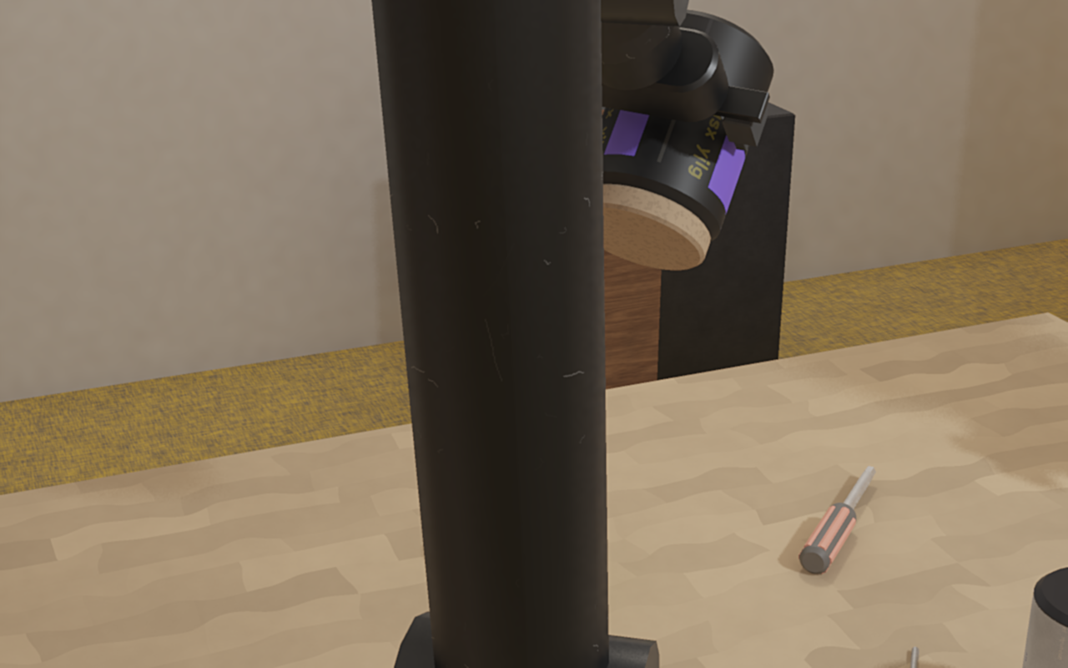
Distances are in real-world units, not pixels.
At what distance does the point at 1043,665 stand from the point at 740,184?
7.924 feet

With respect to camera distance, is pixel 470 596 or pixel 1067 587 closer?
pixel 470 596

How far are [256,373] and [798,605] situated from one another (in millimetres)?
2711

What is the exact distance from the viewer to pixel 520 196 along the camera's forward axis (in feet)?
1.59

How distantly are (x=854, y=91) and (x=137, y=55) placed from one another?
182.9cm

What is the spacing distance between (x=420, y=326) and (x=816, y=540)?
671 millimetres

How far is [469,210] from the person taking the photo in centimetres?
48.6

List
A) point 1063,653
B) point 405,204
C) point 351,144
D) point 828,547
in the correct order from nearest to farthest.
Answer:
point 405,204 → point 1063,653 → point 828,547 → point 351,144

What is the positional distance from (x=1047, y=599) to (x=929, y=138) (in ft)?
11.56

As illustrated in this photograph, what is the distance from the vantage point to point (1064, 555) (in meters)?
1.16

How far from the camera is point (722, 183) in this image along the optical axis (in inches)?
35.79

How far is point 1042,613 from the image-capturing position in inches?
35.23

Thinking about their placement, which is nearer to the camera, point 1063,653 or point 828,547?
point 1063,653

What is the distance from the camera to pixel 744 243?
3.32 meters

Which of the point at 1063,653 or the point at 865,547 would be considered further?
the point at 865,547

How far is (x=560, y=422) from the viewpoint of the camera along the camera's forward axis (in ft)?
1.75

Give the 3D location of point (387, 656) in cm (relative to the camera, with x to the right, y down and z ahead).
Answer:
(-9.5, 20.9, 103.4)

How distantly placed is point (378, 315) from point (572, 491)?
129.21 inches

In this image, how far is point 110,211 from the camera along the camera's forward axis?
346.9 cm

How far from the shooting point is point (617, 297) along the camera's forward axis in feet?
9.23

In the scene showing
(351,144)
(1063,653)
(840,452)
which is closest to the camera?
(1063,653)

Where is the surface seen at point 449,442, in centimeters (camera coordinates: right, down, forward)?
(-2.9, 3.7, 54.1)

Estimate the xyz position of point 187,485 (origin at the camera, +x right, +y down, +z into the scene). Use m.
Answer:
(-0.272, 0.119, 1.250)
